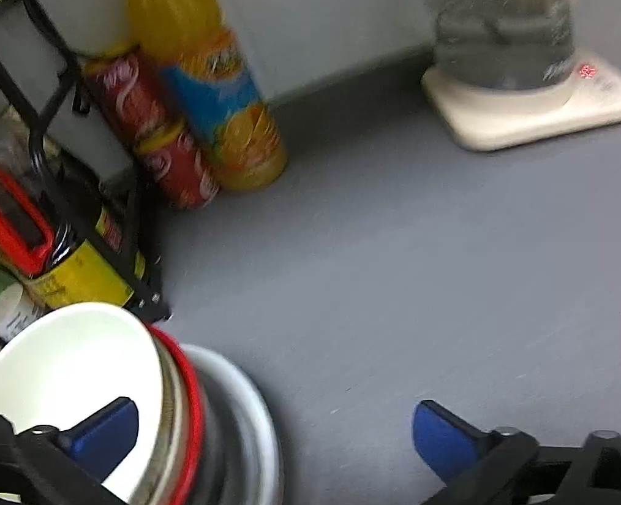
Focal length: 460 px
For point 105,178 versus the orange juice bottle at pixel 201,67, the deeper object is point 105,178.
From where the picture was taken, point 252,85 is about 424 mm away.
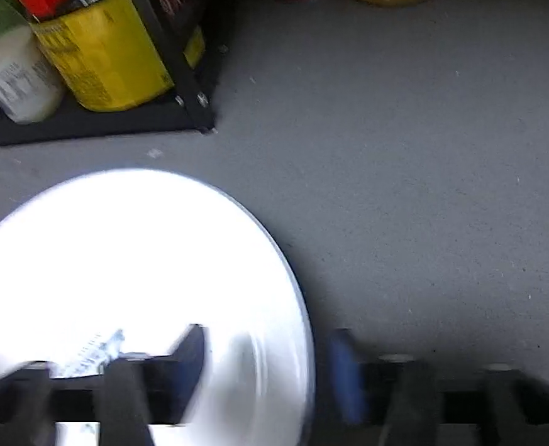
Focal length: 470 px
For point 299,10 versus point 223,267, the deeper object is point 299,10.
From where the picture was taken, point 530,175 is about 226 mm away.
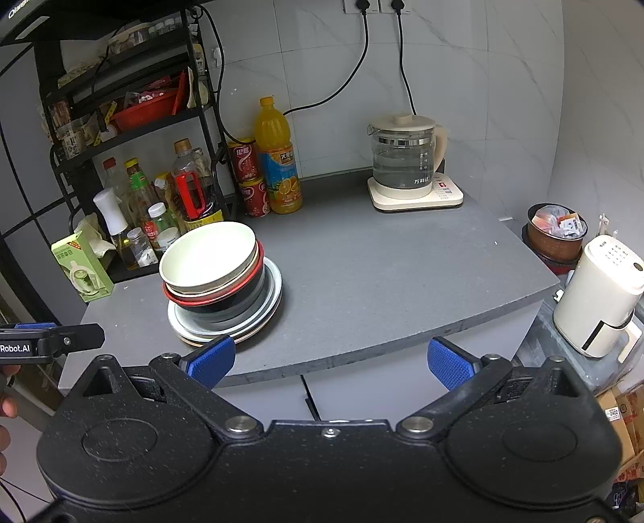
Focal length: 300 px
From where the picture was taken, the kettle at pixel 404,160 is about 610 mm away.
